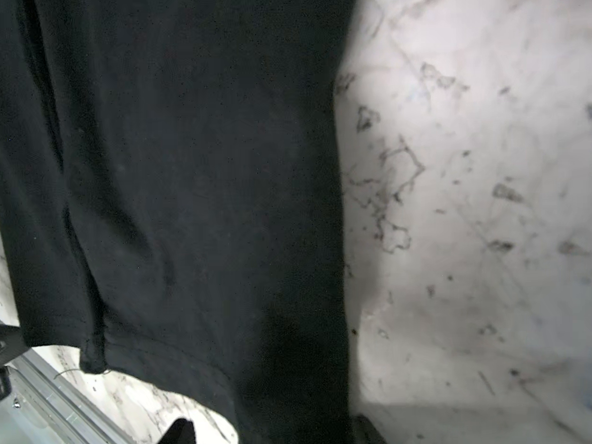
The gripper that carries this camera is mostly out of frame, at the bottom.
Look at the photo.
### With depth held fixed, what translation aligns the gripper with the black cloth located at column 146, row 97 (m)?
Left 0.037 m, up 0.086 m.

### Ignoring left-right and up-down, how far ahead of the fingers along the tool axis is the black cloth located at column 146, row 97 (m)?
Roughly 0.038 m.

